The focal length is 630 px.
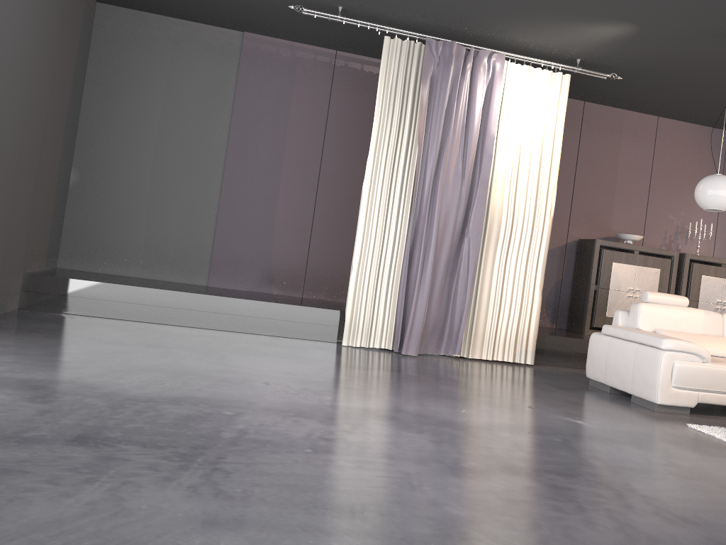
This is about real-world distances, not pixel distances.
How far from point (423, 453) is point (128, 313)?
3551 mm

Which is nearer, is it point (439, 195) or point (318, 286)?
point (439, 195)

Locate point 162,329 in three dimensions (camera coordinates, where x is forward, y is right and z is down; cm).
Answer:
(517, -165, 73)

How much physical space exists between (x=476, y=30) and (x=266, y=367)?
11.8 ft

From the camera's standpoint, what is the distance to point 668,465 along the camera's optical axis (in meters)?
3.07

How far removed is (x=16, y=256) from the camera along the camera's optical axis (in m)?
5.02

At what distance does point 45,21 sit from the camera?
4919mm

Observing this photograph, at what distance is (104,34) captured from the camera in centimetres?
635

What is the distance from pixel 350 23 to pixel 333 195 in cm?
187

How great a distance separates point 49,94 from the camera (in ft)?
17.2

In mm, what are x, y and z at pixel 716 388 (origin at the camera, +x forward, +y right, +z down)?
(4536, 2553, 1061)

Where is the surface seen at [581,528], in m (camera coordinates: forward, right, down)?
(2.11, 0.73, 0.96)

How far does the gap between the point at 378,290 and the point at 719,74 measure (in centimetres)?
385

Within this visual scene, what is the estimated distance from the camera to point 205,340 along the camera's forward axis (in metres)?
4.93

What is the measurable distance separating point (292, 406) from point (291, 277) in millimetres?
3561

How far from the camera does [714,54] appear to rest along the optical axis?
5.54 m

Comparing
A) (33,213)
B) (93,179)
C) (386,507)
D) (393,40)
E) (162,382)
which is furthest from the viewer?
(93,179)

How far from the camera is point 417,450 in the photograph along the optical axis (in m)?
2.74

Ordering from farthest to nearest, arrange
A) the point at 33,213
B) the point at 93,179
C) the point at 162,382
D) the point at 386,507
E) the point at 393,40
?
1. the point at 93,179
2. the point at 393,40
3. the point at 33,213
4. the point at 162,382
5. the point at 386,507

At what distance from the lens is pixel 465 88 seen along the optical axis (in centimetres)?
573

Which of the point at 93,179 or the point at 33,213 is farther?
the point at 93,179

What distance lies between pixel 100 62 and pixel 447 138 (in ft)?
11.8
